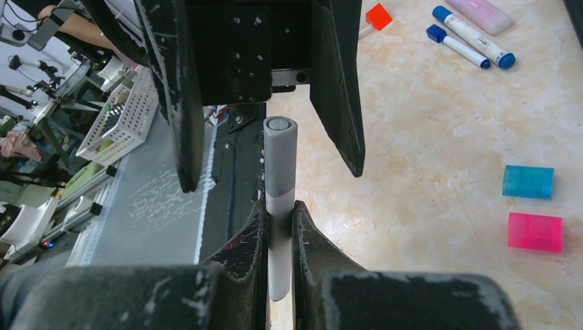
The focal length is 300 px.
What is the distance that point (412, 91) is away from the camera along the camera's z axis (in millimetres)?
357

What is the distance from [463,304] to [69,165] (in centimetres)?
356.0

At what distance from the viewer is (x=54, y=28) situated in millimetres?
735

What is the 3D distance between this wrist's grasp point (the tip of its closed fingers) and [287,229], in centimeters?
2.2

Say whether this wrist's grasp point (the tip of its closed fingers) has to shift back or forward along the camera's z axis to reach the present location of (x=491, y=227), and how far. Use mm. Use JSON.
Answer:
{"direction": "forward", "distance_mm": 90}

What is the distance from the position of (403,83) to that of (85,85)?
2440 mm

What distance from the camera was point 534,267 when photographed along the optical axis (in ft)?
0.69

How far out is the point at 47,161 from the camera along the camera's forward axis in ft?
8.94

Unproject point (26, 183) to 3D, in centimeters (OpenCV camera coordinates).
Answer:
(-245.3, 15.5, 271.7)

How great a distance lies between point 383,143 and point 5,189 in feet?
11.39

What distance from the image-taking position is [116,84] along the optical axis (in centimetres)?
129.5

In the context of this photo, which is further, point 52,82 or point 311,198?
point 52,82

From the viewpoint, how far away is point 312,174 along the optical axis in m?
0.39

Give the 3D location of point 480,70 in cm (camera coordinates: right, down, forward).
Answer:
(20.3, -10.4, 31.7)

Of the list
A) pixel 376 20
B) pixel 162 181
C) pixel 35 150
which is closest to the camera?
pixel 376 20

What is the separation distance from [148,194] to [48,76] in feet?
10.11

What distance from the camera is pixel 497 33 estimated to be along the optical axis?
325 mm

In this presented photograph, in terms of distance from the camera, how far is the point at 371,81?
40.9 cm

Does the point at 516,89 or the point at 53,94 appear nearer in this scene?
the point at 516,89

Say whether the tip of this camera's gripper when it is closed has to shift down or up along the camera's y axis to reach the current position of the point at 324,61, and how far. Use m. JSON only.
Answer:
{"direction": "up", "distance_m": 0.067}

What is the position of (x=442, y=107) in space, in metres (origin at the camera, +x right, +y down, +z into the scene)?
(0.164, -0.065, 0.322)

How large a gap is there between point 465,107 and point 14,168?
3.58 meters

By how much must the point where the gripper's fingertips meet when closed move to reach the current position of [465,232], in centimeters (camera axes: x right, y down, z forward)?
(15.0, 3.5, 10.0)

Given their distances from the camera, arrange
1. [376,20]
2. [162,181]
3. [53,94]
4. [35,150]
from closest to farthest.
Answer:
[376,20] → [162,181] → [53,94] → [35,150]

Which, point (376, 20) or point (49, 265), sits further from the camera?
point (49, 265)

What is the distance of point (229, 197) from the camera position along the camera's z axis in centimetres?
45.3

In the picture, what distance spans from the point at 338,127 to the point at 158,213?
524mm
